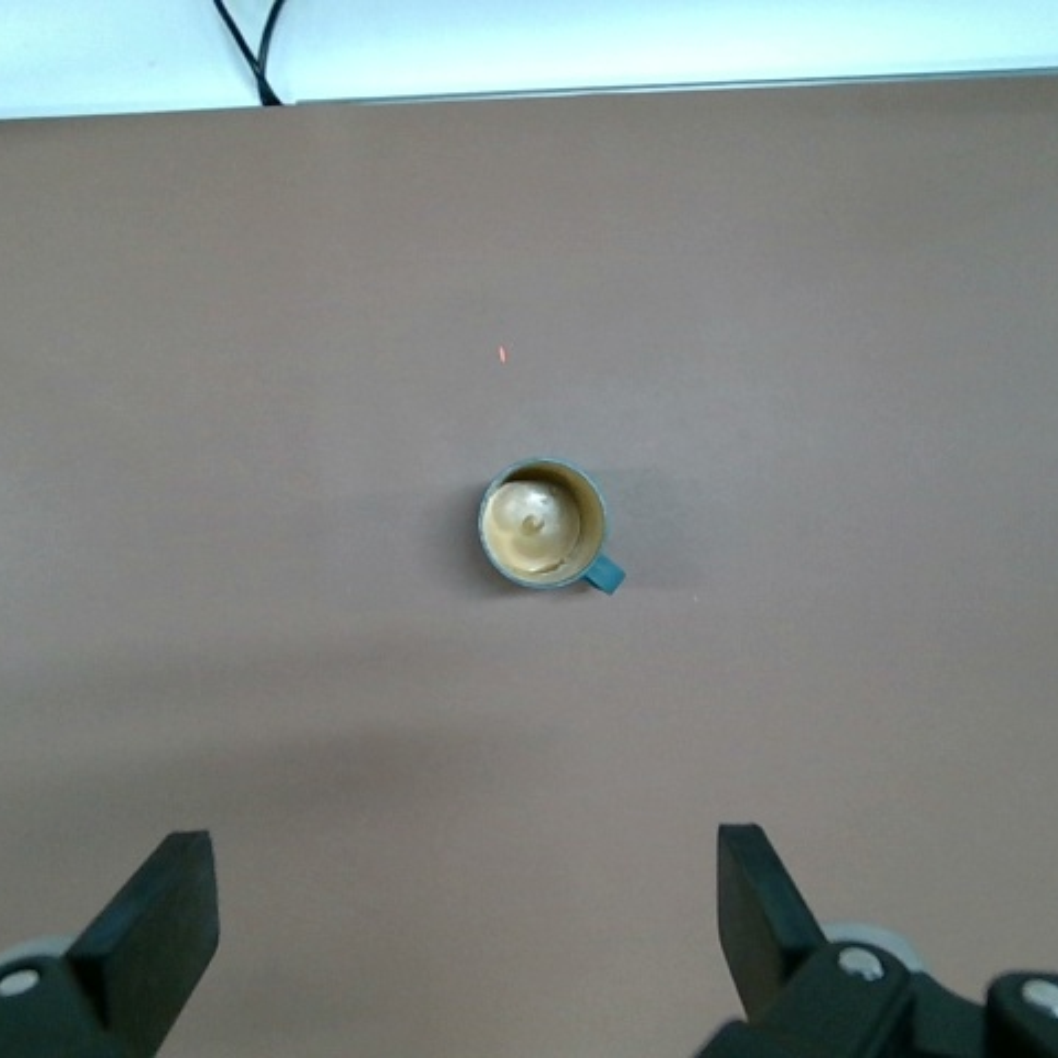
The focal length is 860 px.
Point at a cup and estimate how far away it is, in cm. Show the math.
Pixel: (541, 512)
Opposite edges: (483, 551), (604, 516)
Apparent span = √((604 − 483)² + (551 − 516)²) = 126 px
True span ≈ 8.9 cm
Depth = focal length × true span ÷ apparent span = 860 × 8.9 ÷ 126 = 60.7 cm
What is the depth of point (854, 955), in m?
0.106
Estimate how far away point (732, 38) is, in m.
0.637
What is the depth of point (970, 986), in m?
0.634
